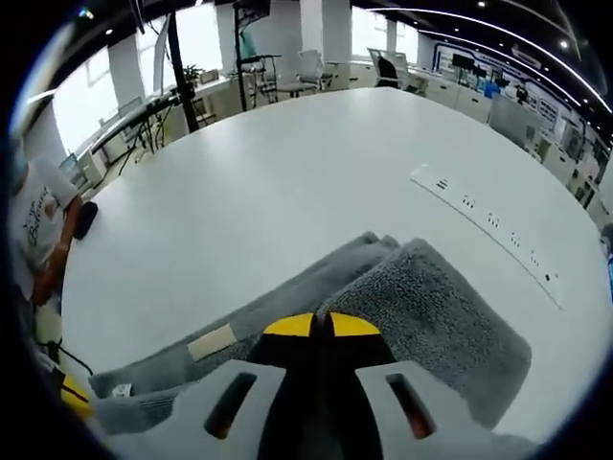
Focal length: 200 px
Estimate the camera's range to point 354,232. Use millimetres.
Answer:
182 millimetres
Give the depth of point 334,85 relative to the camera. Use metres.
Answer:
3.058 metres
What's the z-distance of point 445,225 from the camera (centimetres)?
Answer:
18.3 centimetres
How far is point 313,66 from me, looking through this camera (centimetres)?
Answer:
233.2 centimetres
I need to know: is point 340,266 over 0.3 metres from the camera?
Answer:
no
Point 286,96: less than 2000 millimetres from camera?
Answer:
no
